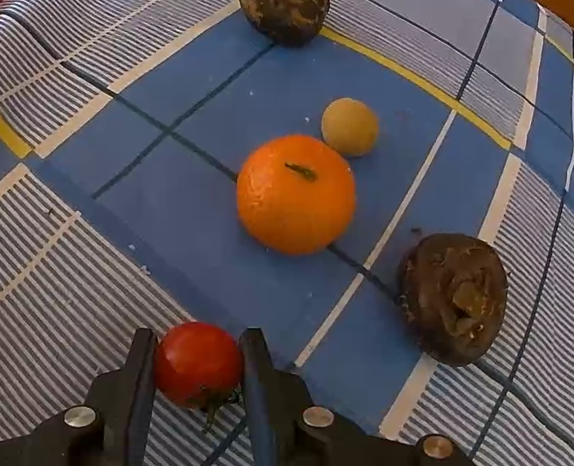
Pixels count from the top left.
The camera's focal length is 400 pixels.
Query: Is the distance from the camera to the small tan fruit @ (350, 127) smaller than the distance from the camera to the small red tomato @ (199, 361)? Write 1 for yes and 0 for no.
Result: 0
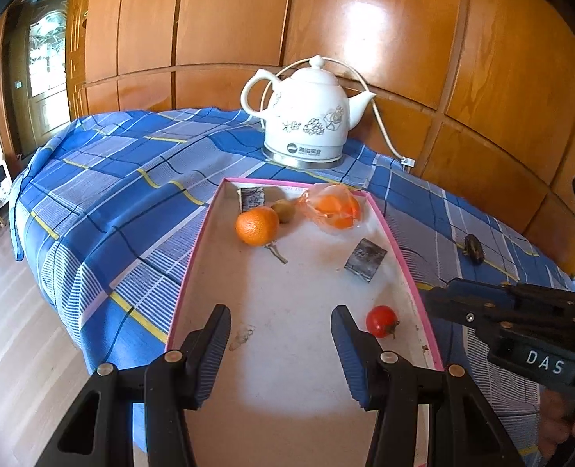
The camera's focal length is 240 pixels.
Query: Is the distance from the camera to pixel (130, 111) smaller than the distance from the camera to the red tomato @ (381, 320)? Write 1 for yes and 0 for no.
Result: 0
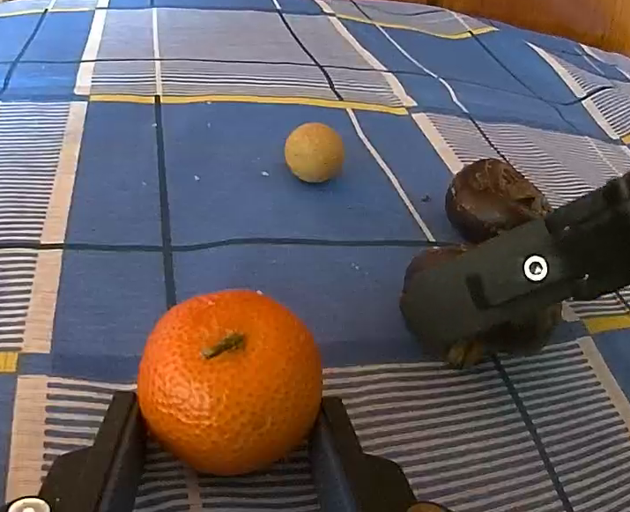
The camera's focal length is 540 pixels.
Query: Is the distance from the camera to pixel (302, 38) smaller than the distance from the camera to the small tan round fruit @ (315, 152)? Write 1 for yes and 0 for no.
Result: 0
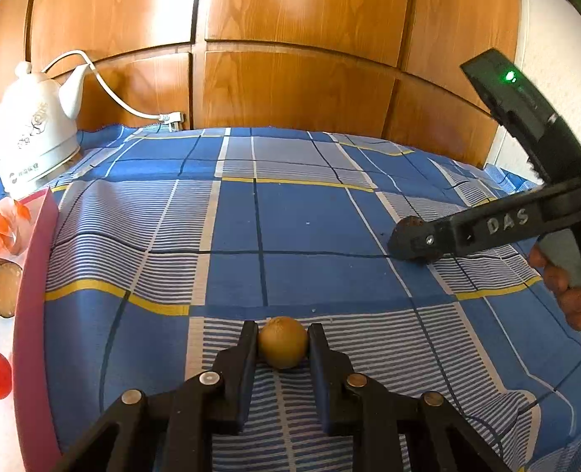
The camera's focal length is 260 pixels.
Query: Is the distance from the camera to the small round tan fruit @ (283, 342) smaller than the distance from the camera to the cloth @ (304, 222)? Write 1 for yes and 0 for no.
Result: 1
